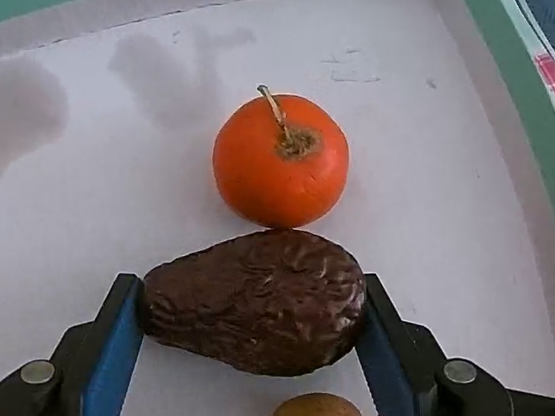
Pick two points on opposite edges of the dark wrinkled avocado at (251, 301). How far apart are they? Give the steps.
Real size ≈ 3.3 cm
Edges: (251, 234), (251, 373)
Size in the image = 373 - 234 = 139 px
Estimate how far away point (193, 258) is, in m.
0.110
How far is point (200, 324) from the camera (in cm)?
10.0
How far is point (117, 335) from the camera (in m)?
0.091
